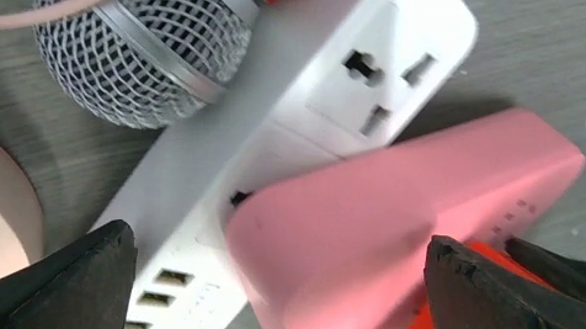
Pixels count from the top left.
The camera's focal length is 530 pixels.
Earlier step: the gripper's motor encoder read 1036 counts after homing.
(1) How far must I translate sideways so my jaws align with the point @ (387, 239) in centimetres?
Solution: right 2.9
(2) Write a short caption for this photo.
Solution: Pink object beside a white power strip
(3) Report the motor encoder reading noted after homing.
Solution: 1036 counts
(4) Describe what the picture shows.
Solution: A close-up from a gripper camera shows a pink plastic object lying against a white power strip on a grey wood-look surface, with a silver mesh microphone head and dark gripper fingers at the edges.
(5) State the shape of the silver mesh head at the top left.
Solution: Rounded, like a ball
